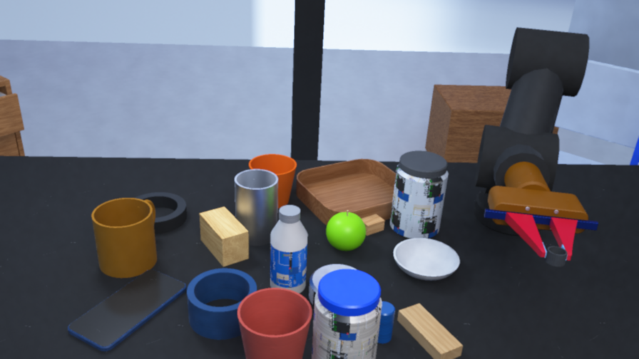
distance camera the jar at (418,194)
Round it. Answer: 1.00 m
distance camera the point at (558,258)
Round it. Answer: 0.64 m
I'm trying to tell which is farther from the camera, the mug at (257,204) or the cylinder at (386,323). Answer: the mug
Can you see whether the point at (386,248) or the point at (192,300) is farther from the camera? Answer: the point at (386,248)
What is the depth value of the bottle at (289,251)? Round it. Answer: 0.86 m
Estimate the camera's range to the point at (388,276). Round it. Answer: 0.95 m
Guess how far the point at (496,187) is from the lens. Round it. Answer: 0.78 m
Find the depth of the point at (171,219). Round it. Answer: 1.02 m
